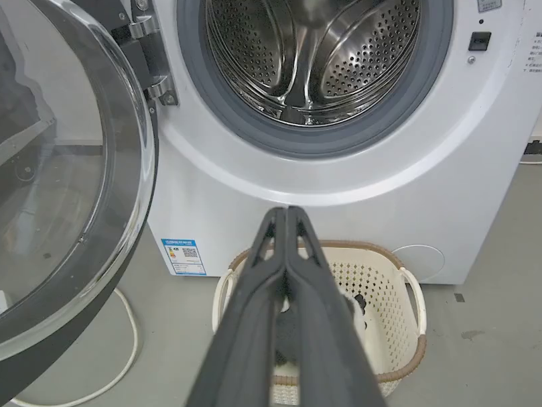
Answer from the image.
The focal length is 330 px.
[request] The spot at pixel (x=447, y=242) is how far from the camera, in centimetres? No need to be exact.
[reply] Estimated at 55 centimetres.
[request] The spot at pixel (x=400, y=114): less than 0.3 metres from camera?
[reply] No
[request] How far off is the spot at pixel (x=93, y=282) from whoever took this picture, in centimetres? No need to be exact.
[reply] 30 centimetres, roughly.
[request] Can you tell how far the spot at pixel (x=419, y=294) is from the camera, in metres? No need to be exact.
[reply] Close to 0.46 metres.
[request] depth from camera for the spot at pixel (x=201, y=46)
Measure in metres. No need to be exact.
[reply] It's roughly 0.42 metres from the lens.
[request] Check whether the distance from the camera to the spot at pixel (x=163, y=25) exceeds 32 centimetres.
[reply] Yes
